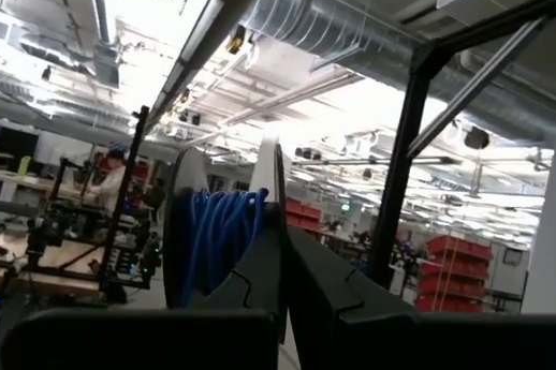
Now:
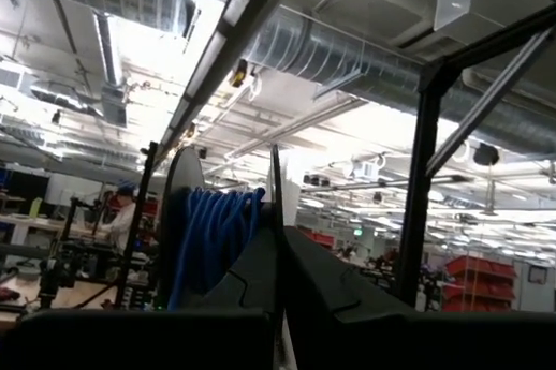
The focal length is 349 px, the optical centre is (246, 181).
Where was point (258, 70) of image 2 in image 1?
[256, 37]
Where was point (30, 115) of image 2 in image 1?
[19, 69]
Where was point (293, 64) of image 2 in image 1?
[292, 34]
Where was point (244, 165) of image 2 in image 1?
[237, 134]
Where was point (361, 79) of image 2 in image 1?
[359, 54]
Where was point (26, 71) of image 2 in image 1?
[15, 22]
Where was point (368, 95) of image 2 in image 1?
[365, 71]
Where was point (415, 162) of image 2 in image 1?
[398, 143]
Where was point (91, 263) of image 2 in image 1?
[80, 223]
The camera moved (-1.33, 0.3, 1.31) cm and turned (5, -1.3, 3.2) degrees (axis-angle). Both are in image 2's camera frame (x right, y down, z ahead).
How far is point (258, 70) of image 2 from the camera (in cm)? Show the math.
In image 1: (256, 37)
Lens distortion: small
Without the rotation = (256, 37) rotated by (-5, 1.3, -3.2) degrees = (257, 71)
Parallax in x = 257 − 258 = -1 px, too small to triangulate
Estimated depth ≈ 359.9 cm
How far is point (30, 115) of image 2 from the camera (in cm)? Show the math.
In image 1: (19, 69)
Lens distortion: small
Without the rotation = (19, 69) rotated by (-5, 1.3, -3.2) degrees = (30, 115)
Parallax in x = 30 − 30 = 0 px, too small to triangulate
Estimated depth ≈ 539.3 cm
